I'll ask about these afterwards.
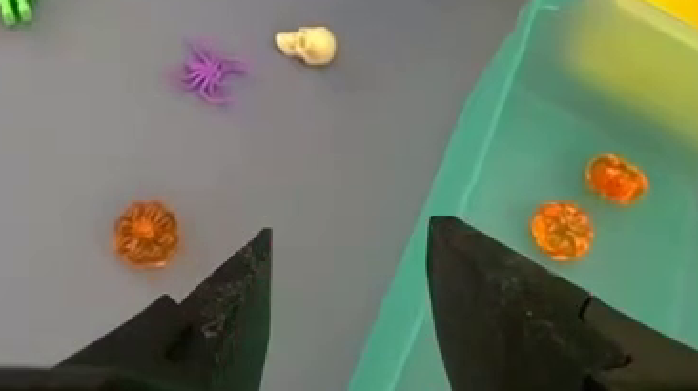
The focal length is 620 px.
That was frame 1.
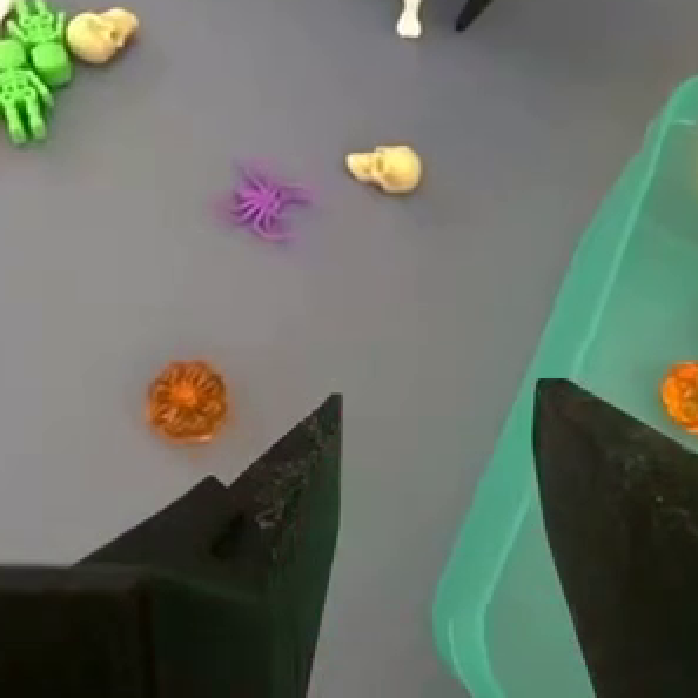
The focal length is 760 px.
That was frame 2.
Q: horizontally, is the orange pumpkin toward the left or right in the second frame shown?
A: left
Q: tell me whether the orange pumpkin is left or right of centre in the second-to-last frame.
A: left
